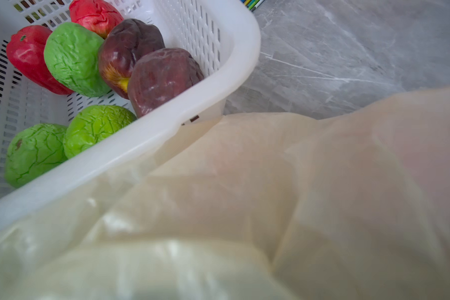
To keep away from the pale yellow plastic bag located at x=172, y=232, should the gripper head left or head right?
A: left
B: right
B
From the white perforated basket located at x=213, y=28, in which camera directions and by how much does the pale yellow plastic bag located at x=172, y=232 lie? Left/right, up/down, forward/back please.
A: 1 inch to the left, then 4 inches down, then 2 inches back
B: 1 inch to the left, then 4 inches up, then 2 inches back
A
